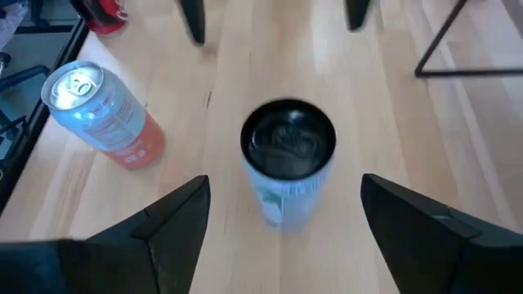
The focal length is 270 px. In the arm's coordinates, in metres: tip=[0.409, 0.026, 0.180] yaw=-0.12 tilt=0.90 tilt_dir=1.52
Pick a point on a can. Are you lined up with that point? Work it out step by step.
Can: at (95, 107)
Where the gripper would land, going straight down: (288, 258)
Gap right in the image ~ -0.158 m
Gap up in the image ~ 0.105 m
Image right, in the arm's axes = (cos(yaw), sin(yaw)) = (cos(-0.12), sin(-0.12)) = (0.993, -0.120)
Image up, in the arm's axes = (-sin(yaw), cos(yaw)) = (0.120, 0.993)
Move = gap right * image right + gap up * image up = -0.158 * (0.993, -0.120) + 0.105 * (0.120, 0.993) = (-0.144, 0.123) m
New position = tip + move = (0.409, 0.026) + (-0.144, 0.123) = (0.265, 0.149) m
Length of the move = sqrt((-0.144)**2 + 0.123**2) = 0.189 m
Lined up (within 0.02 m)? 0.189 >= 0.02, so no
